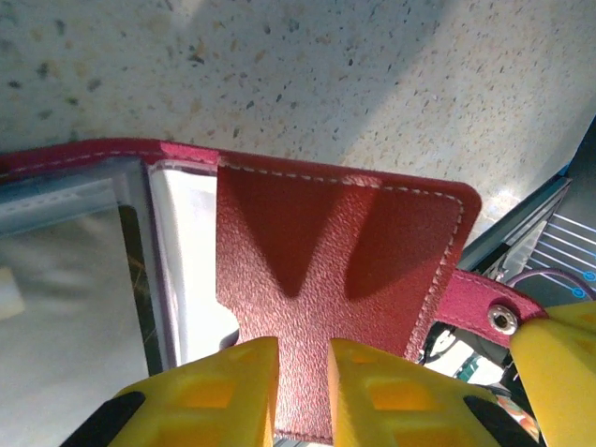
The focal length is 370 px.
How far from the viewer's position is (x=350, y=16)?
107 mm

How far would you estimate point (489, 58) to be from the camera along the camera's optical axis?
180mm

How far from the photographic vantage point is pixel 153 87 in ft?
0.260

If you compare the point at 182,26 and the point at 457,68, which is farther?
the point at 457,68

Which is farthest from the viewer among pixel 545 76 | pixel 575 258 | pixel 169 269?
pixel 575 258

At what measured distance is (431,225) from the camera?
8.1cm

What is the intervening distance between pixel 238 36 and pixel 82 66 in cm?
3.6

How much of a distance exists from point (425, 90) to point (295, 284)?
0.362 ft

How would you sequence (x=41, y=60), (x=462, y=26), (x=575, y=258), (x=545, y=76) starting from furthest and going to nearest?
(x=575, y=258) → (x=545, y=76) → (x=462, y=26) → (x=41, y=60)

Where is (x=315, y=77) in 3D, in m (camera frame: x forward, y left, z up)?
(0.110, -0.005, 0.044)

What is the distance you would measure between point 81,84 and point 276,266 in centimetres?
5.6

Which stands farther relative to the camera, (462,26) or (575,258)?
(575,258)

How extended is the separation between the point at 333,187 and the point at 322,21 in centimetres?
5.5

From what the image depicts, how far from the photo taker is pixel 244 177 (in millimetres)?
78

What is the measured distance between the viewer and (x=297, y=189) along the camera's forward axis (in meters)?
0.078

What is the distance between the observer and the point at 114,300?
0.083 m

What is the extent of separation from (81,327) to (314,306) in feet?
0.180

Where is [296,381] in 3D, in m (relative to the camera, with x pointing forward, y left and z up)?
(0.110, 0.000, -0.048)

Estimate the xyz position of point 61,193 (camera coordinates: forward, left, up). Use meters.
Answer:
(0.066, 0.043, 0.006)

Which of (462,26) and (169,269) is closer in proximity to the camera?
(169,269)

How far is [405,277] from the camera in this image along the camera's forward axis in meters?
0.088

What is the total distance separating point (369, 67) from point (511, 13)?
10.5 cm

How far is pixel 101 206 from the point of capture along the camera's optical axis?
7.1 centimetres
